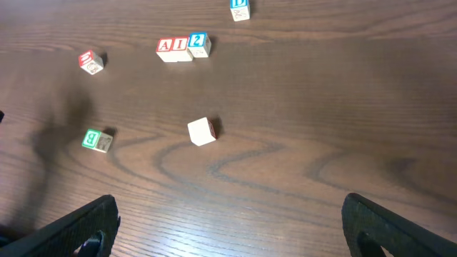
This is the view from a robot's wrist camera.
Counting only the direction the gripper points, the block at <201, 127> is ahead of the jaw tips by 24 cm.
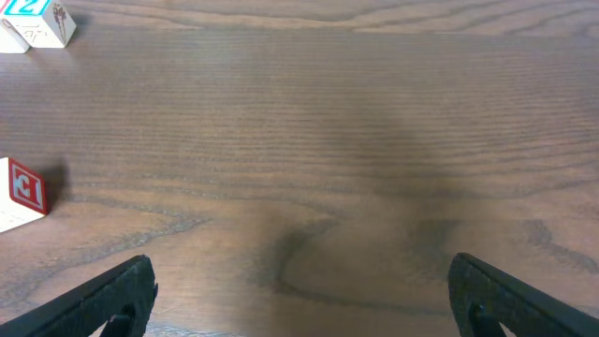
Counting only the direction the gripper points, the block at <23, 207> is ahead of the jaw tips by 7 cm.
